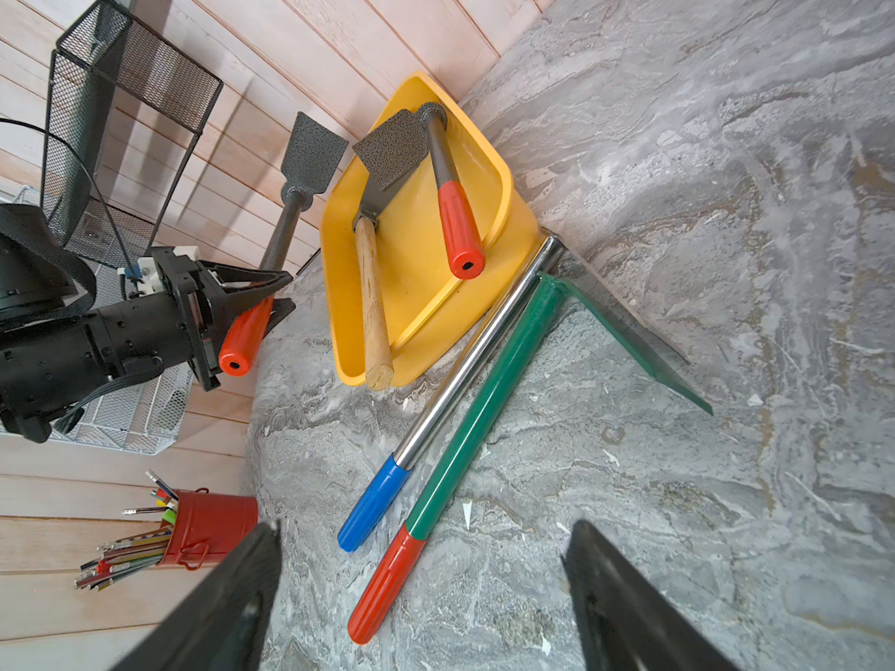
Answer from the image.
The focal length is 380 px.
The blue grip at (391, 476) lies roughly 28.8 cm from the fingertips.
